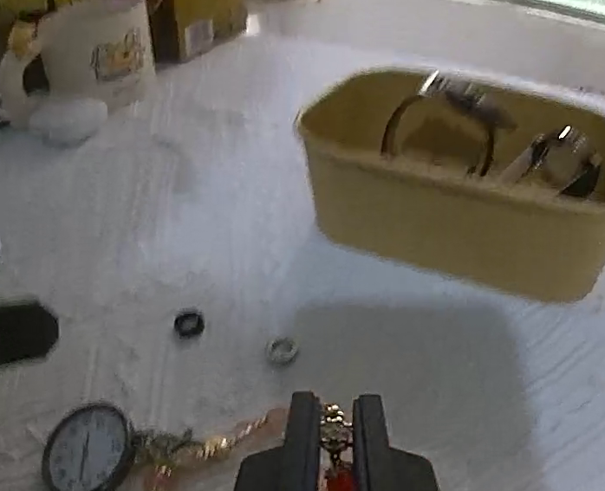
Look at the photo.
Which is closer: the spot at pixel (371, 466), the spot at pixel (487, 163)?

spot at pixel (371, 466)

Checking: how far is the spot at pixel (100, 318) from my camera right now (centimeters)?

23.0

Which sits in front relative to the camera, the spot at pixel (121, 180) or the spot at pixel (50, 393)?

spot at pixel (50, 393)

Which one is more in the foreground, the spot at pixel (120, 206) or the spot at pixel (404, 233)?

spot at pixel (404, 233)

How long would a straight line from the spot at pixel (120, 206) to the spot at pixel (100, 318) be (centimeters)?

9.3

